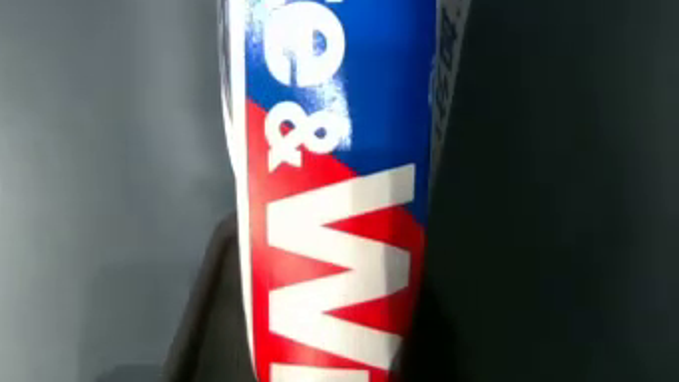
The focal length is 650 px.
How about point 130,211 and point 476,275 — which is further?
point 476,275

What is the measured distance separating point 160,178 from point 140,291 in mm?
26

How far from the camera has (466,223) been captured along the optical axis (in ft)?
0.592

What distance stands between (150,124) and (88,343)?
5.1 cm

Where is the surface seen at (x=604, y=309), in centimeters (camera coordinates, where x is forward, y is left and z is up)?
(19.1, -7.2, -3.3)

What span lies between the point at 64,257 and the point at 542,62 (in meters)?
0.136

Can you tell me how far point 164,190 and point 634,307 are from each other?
0.443ft

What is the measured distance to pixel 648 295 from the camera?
7.75 inches

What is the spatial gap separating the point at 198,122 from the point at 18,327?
0.060m

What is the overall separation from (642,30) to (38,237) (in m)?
0.171

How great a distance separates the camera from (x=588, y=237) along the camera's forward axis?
0.192 m

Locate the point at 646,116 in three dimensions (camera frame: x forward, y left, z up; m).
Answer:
(0.201, -0.084, 0.020)

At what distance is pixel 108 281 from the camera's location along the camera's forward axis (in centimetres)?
13.8

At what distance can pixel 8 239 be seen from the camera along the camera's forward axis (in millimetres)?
132

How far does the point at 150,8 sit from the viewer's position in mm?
151

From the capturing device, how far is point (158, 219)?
14.5 cm

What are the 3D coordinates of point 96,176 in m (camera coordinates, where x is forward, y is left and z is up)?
(0.141, 0.054, 0.003)

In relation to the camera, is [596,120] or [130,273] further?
[596,120]

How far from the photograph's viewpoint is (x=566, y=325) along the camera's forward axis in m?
0.186

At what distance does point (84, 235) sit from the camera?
0.451ft

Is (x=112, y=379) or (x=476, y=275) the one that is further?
(x=476, y=275)
